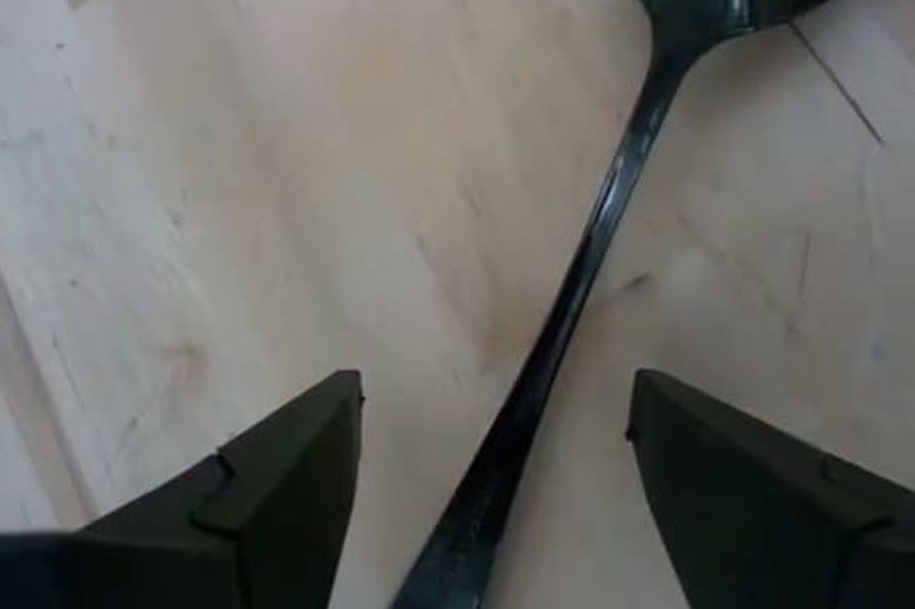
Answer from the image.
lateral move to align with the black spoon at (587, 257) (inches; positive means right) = +0.6
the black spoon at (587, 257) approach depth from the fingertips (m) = 0.015
